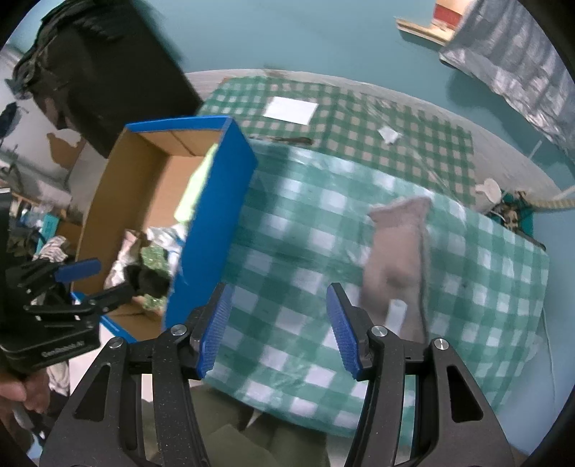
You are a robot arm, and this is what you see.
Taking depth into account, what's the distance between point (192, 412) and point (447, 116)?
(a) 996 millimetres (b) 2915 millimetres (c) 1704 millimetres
(a) 996 millimetres
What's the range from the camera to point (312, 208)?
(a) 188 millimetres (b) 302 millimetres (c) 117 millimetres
(b) 302 millimetres
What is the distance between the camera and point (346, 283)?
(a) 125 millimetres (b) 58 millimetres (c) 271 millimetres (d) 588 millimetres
(c) 271 millimetres
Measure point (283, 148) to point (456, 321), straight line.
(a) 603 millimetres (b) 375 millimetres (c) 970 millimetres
(b) 375 millimetres
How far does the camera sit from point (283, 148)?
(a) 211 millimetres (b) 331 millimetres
(b) 331 millimetres
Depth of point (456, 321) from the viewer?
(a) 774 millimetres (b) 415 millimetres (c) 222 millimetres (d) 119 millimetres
(c) 222 millimetres
